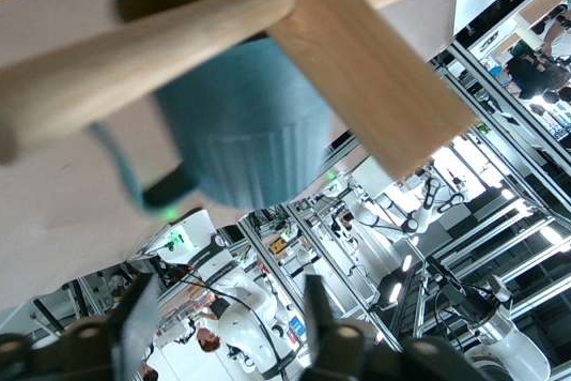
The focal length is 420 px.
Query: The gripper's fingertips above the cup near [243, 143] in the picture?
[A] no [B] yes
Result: A
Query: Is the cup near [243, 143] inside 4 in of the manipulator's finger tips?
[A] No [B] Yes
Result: B
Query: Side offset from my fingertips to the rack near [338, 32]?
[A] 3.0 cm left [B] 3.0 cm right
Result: B
